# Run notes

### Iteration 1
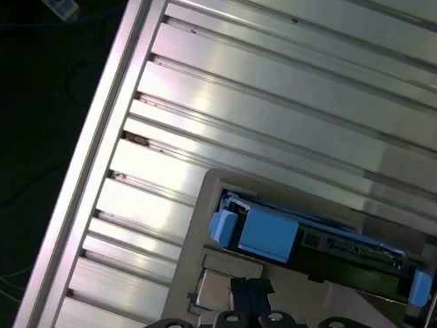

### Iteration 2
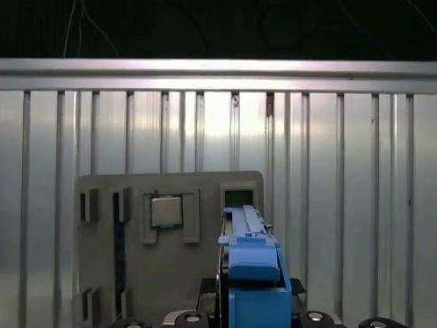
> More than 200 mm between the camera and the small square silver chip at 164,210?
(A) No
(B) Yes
B
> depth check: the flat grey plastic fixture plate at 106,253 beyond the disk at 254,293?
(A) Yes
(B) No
A
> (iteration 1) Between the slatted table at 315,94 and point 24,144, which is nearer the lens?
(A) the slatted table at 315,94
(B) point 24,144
A
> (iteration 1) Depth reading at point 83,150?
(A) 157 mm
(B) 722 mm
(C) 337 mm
C
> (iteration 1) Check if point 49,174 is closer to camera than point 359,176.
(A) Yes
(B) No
B
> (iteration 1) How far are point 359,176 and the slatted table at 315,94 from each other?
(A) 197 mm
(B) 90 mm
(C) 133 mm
B
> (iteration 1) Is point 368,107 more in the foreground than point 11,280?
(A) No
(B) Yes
B
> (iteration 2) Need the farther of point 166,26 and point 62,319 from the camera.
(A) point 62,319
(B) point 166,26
B
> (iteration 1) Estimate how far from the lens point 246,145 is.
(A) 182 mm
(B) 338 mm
B
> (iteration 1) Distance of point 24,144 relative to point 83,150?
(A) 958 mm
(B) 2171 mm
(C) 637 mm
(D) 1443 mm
A
